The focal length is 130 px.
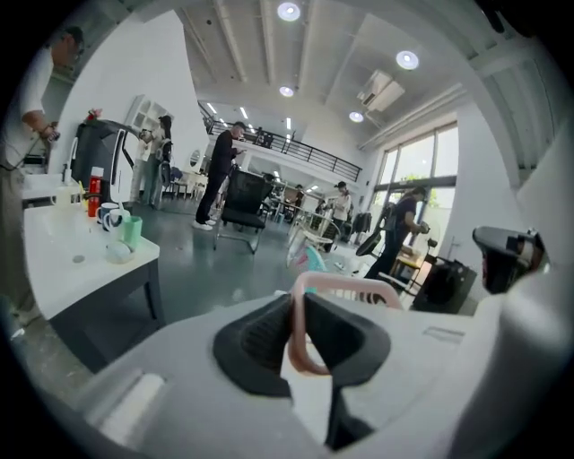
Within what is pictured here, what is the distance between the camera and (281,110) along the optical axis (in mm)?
4870

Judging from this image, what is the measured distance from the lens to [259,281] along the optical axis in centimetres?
118.0

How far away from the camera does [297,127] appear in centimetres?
569.7

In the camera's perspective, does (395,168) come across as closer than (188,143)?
No

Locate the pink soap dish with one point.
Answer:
(345, 291)

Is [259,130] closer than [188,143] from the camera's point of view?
No

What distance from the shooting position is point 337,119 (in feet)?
16.515

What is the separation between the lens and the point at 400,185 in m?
3.479

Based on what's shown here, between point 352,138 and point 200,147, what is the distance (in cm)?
619.0

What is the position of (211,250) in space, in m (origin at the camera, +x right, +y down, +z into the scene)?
(-0.891, 0.259, 1.343)

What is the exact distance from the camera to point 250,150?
496.7 centimetres

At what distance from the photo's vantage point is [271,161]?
5.250 metres

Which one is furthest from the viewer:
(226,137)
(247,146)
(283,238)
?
(247,146)

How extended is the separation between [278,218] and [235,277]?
348.1cm

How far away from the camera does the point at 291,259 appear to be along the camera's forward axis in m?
1.878

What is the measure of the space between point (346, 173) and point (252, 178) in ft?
17.436

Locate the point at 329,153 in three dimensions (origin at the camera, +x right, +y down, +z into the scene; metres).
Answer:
(1.623, -3.225, 5.417)

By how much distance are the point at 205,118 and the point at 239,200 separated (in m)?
6.175
